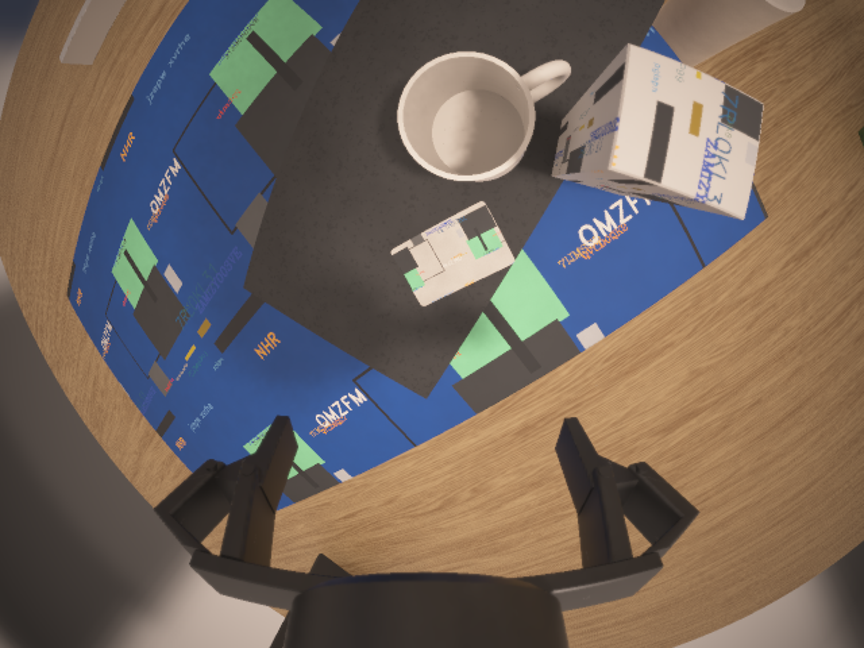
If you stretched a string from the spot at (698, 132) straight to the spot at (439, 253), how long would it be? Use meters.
0.218m
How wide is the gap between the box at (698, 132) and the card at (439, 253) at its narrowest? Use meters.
0.054m
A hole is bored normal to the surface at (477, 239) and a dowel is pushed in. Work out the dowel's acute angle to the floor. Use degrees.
90 degrees
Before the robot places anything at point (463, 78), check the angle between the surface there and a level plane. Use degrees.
90 degrees
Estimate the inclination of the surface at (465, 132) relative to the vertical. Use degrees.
90 degrees
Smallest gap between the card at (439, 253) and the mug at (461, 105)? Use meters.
0.015m
